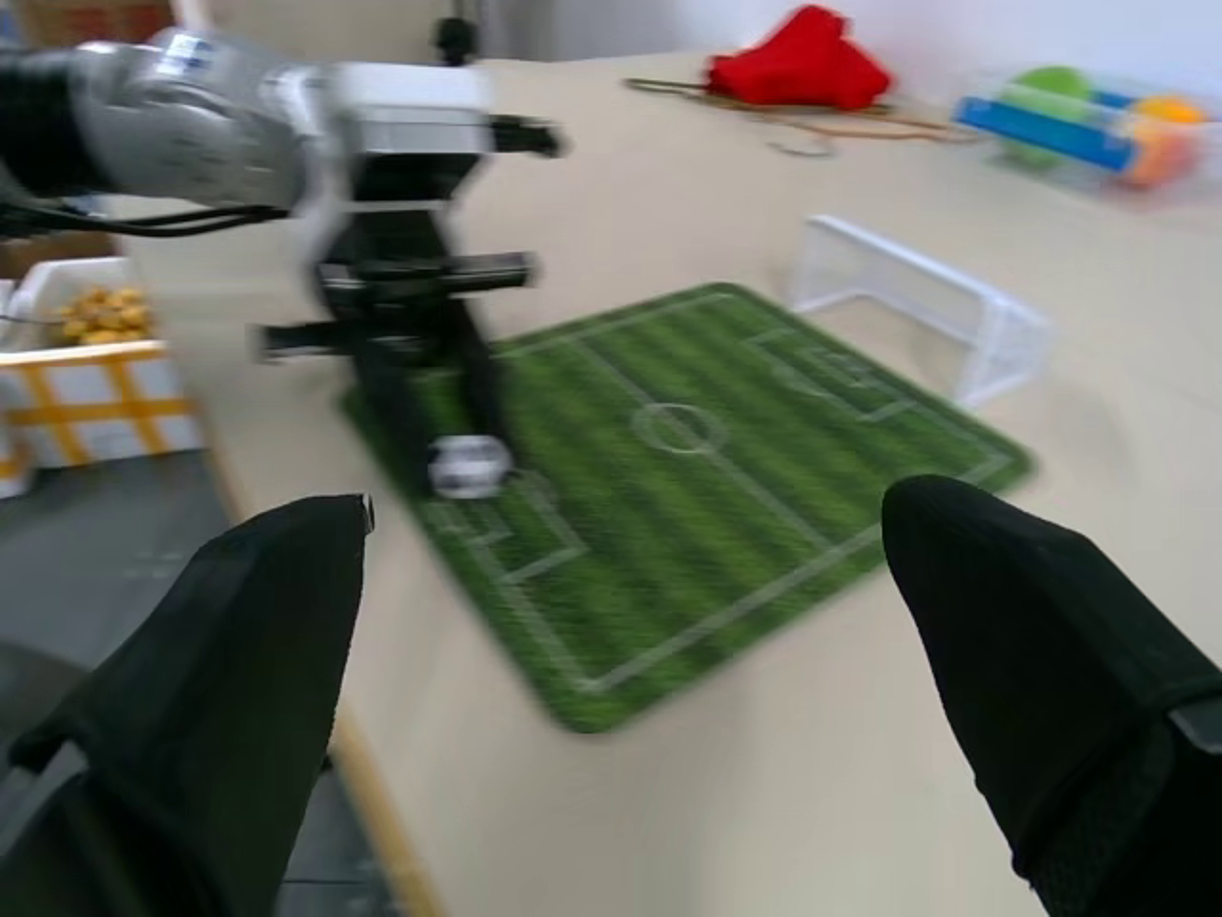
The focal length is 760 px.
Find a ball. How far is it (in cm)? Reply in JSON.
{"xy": [468, 465], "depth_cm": 24.9}
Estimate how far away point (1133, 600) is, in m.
0.07
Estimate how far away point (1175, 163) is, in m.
0.58
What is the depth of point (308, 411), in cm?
30.9
